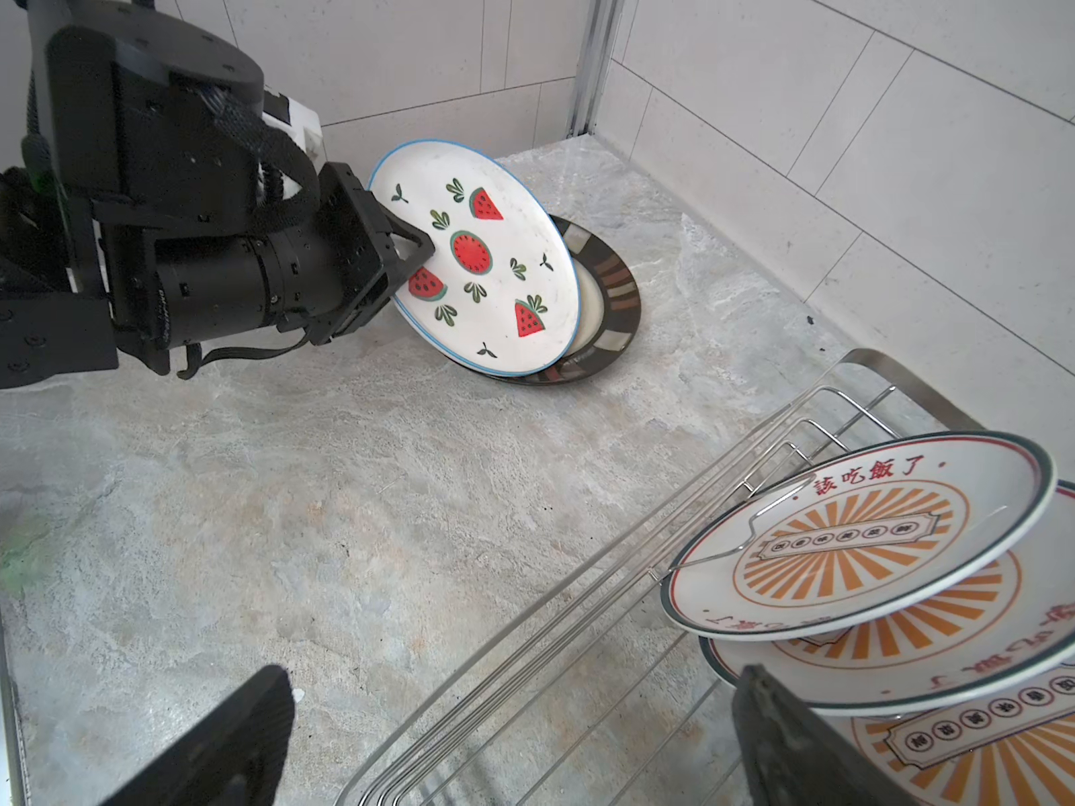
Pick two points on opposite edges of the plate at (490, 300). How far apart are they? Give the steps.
Real size: about 19.4 cm
Edge pixels: (454, 144), (504, 375)
Size in the image = sqrt((504 - 454)^2 + (375 - 144)^2) = 236 px
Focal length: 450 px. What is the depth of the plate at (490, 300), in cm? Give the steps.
Distance = focal length * real size / size in the image = 450 * 19.4 / 236 = 37.0 cm
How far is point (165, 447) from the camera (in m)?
0.34
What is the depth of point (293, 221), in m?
0.25
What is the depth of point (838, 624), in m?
0.18
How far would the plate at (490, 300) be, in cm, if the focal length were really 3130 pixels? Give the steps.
Distance = focal length * real size / size in the image = 3130 * 19.4 / 236 = 257.3 cm
